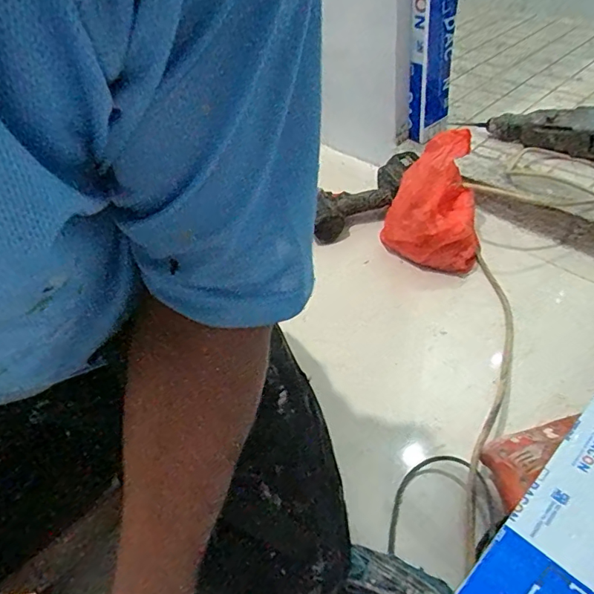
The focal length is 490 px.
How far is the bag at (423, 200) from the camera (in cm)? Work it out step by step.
Edges: (451, 128), (451, 274)
Physical size ≈ 23.7 cm
Size in the image = 274 − 128 = 146 px
Distance from the camera = focal length × physical size / size in the image = 490 × 23.7 / 146 = 79.5 cm
